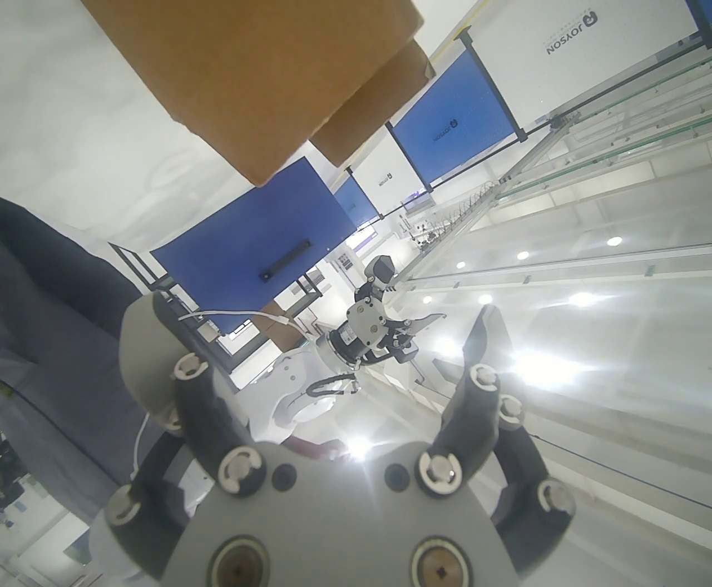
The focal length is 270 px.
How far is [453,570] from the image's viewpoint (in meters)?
0.046

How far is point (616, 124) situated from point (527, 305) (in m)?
3.224

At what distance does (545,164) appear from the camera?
514.3 cm

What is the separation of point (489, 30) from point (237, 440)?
3504 millimetres

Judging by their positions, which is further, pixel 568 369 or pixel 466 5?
pixel 568 369

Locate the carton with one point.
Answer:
(250, 72)

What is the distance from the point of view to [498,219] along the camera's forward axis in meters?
6.472

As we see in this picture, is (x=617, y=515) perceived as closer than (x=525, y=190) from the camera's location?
Yes

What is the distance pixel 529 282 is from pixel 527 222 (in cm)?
161.7

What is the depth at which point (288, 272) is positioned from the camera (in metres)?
0.613

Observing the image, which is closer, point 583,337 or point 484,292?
point 583,337

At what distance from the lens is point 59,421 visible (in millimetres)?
443

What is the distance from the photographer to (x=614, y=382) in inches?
145.31

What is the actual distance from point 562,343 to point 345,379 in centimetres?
557.8

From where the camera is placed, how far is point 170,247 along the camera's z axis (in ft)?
1.687

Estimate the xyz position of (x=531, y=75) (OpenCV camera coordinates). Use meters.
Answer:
(1.658, -1.944, 2.210)

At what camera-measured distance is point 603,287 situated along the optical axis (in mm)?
3988

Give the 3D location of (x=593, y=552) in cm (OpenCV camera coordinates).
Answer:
(347.5, 364.4, 319.7)
